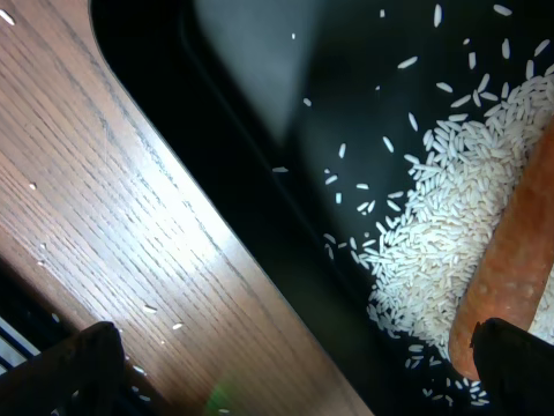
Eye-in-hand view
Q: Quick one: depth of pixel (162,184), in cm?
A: 17.8 cm
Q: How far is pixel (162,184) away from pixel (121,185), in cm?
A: 2.1 cm
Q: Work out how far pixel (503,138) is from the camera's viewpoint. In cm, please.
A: 14.0 cm
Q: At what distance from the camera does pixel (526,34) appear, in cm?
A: 12.5 cm
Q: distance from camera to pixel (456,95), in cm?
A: 13.7 cm
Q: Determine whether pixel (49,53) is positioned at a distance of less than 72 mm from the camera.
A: No
